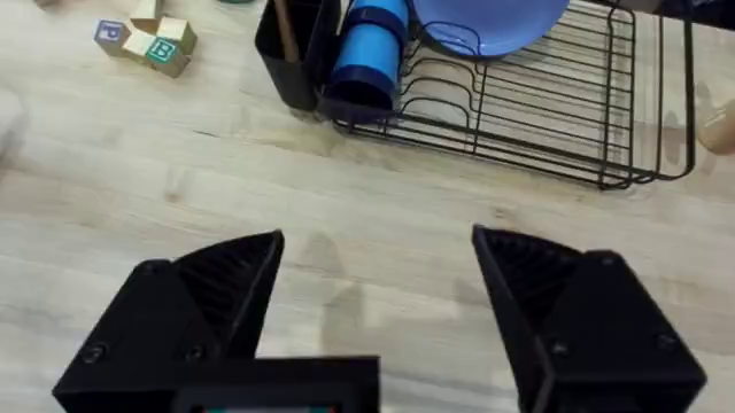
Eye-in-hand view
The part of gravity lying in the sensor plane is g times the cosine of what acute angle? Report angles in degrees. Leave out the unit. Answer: 73
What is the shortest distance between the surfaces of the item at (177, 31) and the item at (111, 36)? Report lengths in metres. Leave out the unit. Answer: 0.034
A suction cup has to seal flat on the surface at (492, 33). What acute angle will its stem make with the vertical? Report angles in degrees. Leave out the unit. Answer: 61
